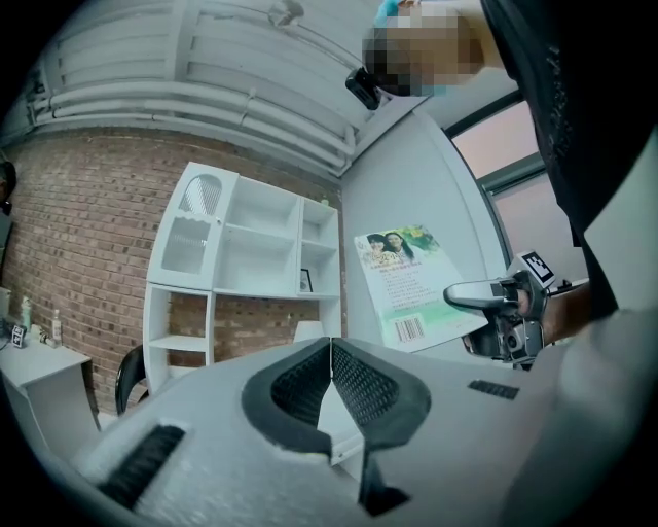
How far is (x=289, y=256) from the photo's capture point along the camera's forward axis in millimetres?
915

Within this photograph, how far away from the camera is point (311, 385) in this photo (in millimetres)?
81

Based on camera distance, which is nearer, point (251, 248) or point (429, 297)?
point (429, 297)

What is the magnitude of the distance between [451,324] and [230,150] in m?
1.715

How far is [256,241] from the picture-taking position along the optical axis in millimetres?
861

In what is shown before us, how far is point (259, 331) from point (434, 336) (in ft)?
3.301

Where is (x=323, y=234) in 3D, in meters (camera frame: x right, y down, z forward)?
(-0.050, -0.231, 1.205)

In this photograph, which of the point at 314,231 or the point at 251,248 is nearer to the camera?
the point at 251,248

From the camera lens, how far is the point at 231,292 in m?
0.622

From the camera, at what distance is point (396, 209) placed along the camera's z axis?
1.100 m

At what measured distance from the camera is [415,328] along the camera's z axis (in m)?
0.169

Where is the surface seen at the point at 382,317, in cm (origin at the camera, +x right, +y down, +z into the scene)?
(6.7, 6.8, 18.5)

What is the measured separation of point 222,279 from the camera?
800 mm

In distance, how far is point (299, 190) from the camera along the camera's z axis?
137.3cm

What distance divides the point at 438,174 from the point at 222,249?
4.782ft

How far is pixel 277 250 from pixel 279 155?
1.010 meters

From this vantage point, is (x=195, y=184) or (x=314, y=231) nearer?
(x=195, y=184)
